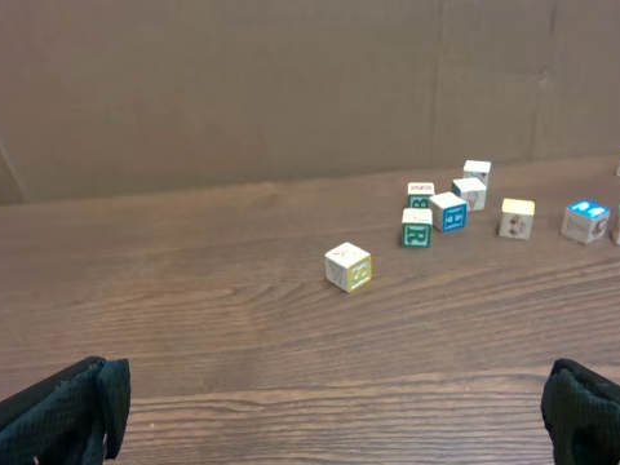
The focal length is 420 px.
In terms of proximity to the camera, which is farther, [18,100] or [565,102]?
[18,100]

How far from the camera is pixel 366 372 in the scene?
305 mm

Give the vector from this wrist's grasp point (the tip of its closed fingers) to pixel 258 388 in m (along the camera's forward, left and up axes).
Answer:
(0.206, 0.038, -0.078)

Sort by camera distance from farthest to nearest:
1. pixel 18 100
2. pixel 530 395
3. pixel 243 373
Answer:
pixel 18 100
pixel 243 373
pixel 530 395

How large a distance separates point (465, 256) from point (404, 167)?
0.799ft

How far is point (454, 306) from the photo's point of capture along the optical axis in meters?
0.356

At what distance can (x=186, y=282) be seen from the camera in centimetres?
42.3

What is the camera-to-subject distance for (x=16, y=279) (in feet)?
1.503

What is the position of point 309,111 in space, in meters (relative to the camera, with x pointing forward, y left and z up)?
(0.594, 0.001, 0.171)

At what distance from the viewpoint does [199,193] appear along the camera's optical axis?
2.020 ft

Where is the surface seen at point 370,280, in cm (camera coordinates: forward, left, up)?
(39.8, -5.7, -4.6)

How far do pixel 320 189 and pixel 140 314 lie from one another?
0.297 m

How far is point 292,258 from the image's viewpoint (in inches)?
17.44

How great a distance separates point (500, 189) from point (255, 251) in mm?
325

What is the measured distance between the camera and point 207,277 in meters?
0.429

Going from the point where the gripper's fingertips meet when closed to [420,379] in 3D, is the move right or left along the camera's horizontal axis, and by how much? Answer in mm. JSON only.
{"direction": "right", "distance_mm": 77}

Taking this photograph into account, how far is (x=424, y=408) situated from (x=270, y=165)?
1.465 ft

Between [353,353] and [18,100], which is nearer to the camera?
[353,353]

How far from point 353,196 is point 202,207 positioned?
0.669 feet

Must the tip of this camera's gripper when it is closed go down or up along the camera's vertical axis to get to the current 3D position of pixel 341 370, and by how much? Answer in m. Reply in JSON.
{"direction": "down", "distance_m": 0.068}

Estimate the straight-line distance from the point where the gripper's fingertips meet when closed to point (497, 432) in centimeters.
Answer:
21.6

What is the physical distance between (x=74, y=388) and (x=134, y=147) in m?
0.622

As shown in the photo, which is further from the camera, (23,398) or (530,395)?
(530,395)

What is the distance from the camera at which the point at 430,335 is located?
0.331 metres

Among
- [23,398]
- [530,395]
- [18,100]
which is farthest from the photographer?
[18,100]

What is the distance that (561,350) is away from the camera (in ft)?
0.997

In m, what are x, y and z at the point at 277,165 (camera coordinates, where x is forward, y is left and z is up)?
(0.639, 0.050, 0.101)
